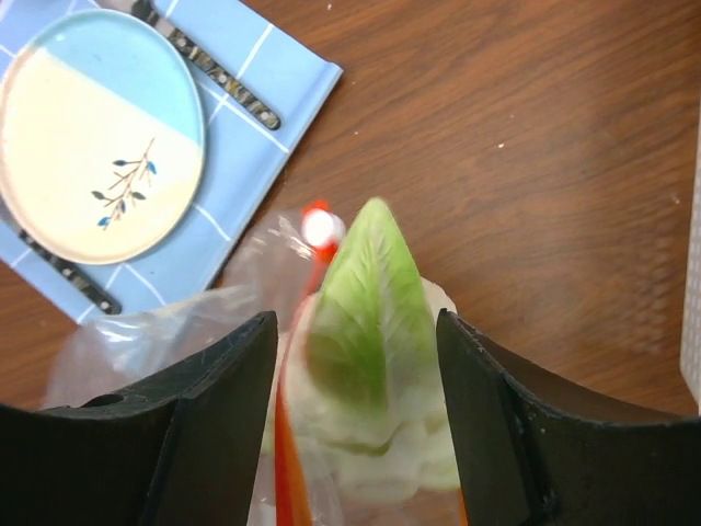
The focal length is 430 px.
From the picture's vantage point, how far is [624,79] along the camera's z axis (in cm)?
28.4

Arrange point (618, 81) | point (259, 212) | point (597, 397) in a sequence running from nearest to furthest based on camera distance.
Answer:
point (597, 397) < point (618, 81) < point (259, 212)

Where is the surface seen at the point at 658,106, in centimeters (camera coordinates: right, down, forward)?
(19.8, -10.8, 28.1)

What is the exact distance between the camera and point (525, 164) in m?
0.301

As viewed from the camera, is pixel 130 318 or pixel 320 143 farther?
pixel 130 318

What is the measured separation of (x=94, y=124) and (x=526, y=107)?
1.132 feet

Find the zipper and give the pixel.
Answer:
(287, 460)

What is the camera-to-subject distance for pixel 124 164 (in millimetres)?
356

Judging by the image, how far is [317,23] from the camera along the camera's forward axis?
1.065ft

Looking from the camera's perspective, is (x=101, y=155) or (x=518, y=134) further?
(x=101, y=155)

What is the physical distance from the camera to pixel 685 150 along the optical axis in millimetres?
280

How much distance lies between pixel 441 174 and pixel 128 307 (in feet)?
0.937

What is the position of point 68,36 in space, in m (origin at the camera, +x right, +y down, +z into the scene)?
(-0.245, -0.196, 0.358)

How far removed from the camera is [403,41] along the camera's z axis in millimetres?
312

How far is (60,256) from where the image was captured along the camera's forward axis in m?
0.374

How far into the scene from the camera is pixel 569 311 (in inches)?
11.90

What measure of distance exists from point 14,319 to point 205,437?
0.439 meters

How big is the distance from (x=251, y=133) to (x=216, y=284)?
12.5cm
